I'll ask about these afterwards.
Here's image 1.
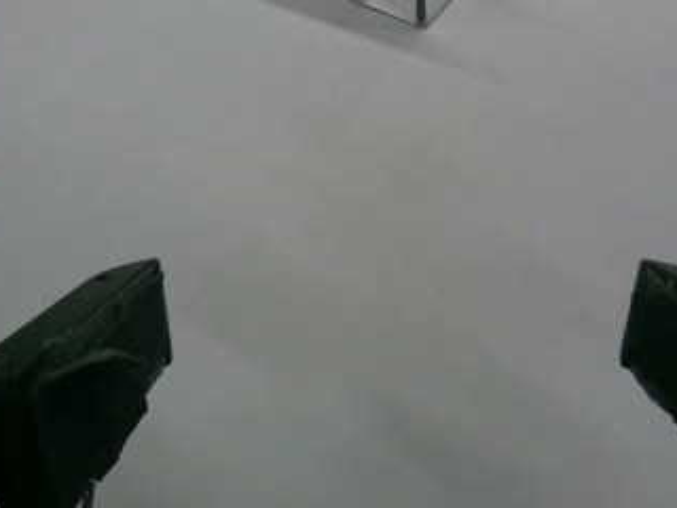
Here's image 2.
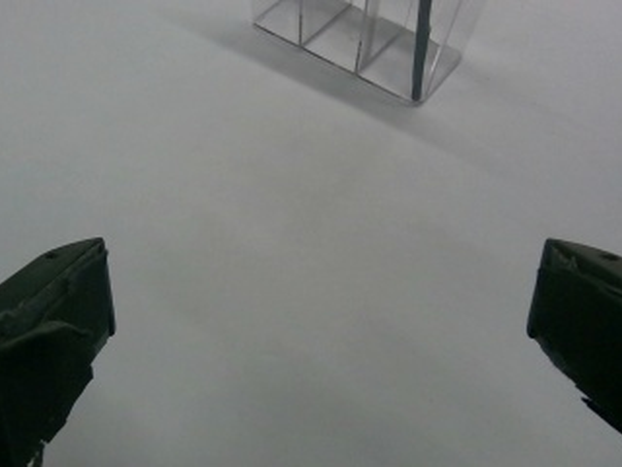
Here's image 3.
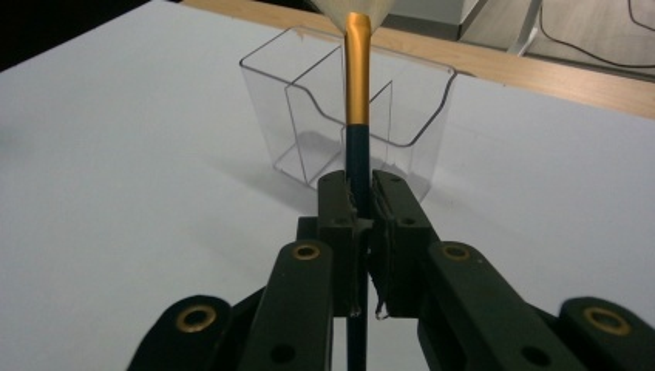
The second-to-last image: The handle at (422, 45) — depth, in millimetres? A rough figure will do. 211
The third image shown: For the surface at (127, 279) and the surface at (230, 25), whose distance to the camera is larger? surface at (230, 25)
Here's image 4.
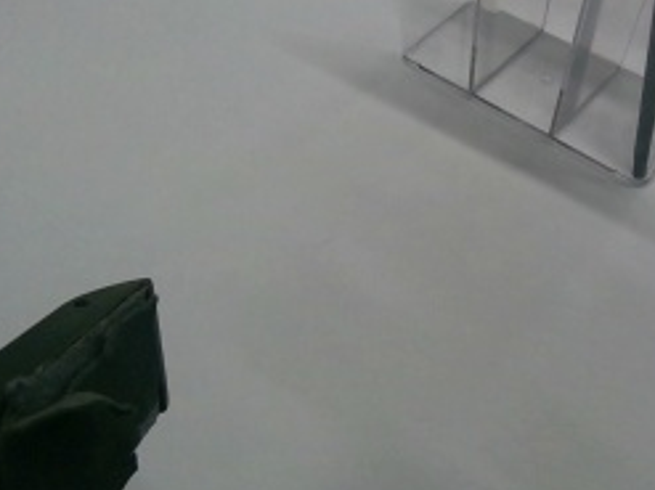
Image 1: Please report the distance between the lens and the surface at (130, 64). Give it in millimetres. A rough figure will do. 253
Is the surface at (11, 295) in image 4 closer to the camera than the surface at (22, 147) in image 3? Yes.
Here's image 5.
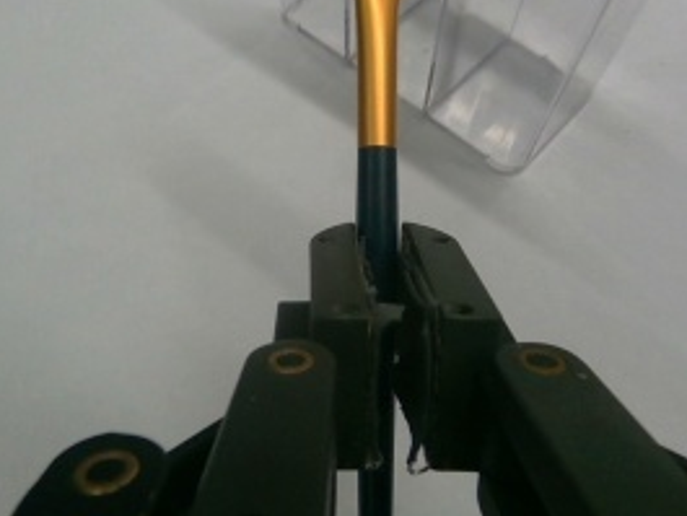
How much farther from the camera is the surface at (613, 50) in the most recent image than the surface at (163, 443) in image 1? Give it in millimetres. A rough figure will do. 34
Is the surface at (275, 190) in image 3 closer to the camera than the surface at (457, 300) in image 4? No.
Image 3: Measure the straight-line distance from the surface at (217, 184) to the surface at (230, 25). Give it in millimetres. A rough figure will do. 313
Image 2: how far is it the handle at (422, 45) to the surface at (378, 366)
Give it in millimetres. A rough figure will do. 154
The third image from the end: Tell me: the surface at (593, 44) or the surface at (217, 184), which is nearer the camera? surface at (217, 184)
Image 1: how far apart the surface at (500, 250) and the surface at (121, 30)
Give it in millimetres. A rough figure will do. 244
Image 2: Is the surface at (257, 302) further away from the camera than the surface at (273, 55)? No.
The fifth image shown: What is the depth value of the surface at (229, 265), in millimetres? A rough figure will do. 199
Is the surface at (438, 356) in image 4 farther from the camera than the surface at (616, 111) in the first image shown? No.
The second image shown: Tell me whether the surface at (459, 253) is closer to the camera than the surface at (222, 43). Yes.
